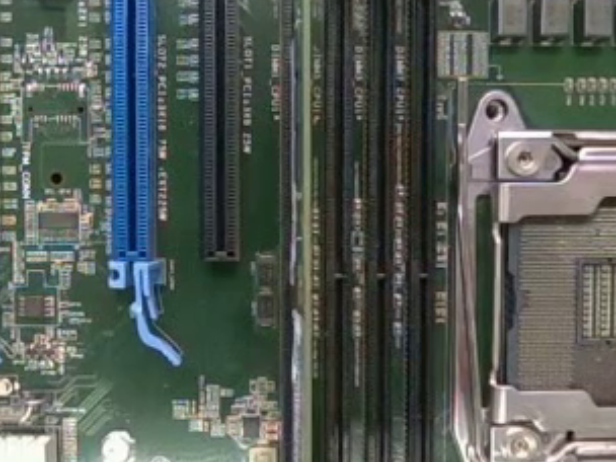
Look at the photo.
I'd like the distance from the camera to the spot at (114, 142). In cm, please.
Roughly 19.2 centimetres from the viewpoint.
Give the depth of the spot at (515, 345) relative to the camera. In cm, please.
The spot at (515, 345) sits about 19.9 centimetres away.
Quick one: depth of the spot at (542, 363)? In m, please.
The camera is 0.199 metres from the spot at (542, 363).
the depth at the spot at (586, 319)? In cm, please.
Maybe 20.0 centimetres.
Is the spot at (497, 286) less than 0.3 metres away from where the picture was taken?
yes
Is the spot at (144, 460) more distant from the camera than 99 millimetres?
yes
